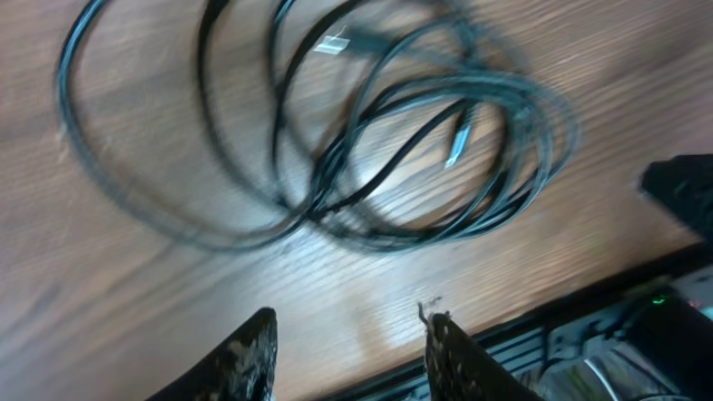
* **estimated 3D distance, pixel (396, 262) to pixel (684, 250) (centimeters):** 29.5
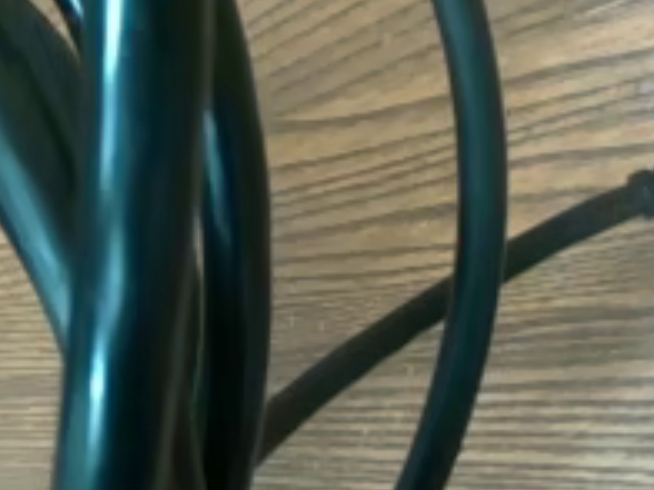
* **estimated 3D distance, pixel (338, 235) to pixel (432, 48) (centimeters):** 6.2
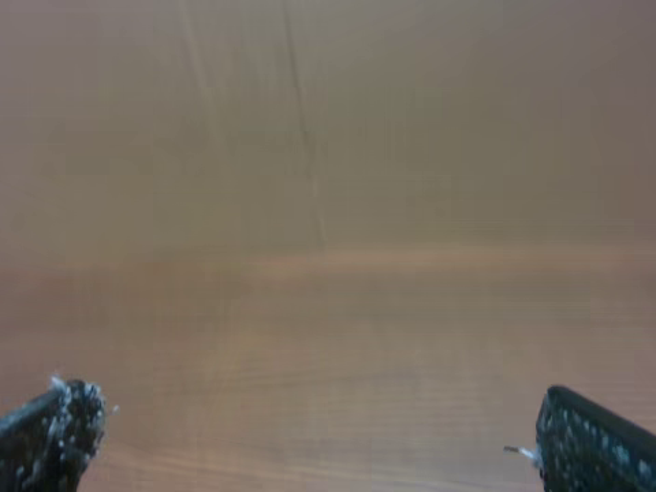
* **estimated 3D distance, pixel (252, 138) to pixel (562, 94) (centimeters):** 42.0
